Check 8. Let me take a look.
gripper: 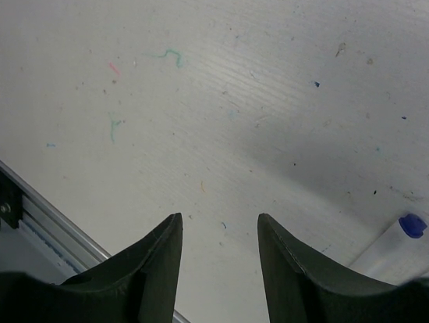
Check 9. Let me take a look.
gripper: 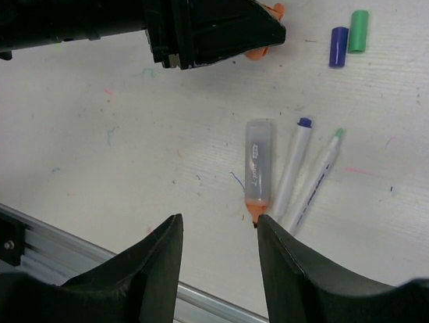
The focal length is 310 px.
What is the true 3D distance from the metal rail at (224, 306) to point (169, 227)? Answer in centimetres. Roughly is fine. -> approx 26 centimeters
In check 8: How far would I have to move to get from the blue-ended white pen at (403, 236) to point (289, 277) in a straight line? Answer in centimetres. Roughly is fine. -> Somewhere around 12 centimeters.
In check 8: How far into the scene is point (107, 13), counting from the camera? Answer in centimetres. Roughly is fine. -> It's 23 centimeters away.
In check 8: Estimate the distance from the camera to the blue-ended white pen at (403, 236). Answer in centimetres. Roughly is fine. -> Roughly 16 centimeters from the viewpoint.
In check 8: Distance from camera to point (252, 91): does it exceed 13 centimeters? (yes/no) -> Yes.
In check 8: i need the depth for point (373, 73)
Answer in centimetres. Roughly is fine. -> Approximately 15 centimeters.
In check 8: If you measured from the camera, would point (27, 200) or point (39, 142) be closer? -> Point (39, 142), by the look of it.
